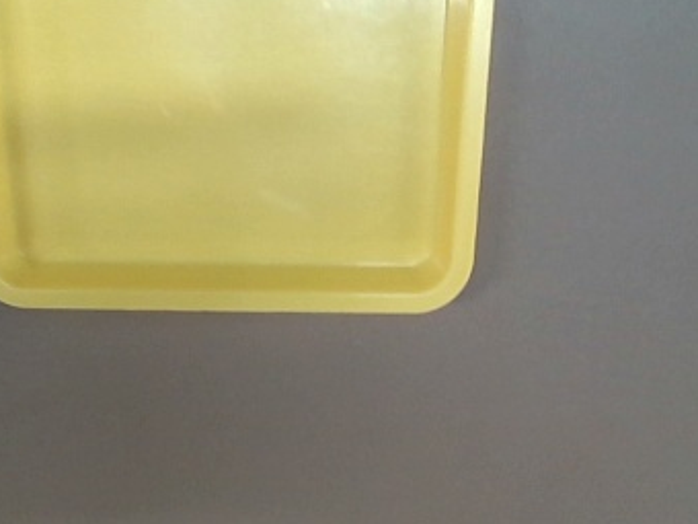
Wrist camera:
Depth of the yellow tray at (220, 97) from the viewer?
A: 100.5 centimetres
B: 197.8 centimetres
C: 51.1 centimetres
Answer: C
Measure pixel (487, 307) to pixel (446, 136), straight line.
A: 3.1 centimetres
B: 6.2 centimetres
C: 12.4 centimetres
Answer: C
What depth does the camera see pixel (247, 457) at?
A: 58.9 centimetres
B: 33.2 centimetres
C: 104.4 centimetres
Answer: A
